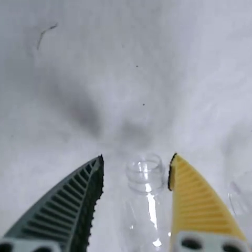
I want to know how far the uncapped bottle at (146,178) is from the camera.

approximately 0.15 meters

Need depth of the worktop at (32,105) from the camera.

approximately 0.13 meters

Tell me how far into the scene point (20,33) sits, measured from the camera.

approximately 0.11 meters

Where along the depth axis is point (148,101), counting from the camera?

approximately 0.13 meters

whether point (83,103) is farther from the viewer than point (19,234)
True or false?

true

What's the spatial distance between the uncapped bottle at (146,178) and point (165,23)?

approximately 0.09 meters

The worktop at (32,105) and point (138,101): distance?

approximately 0.06 meters

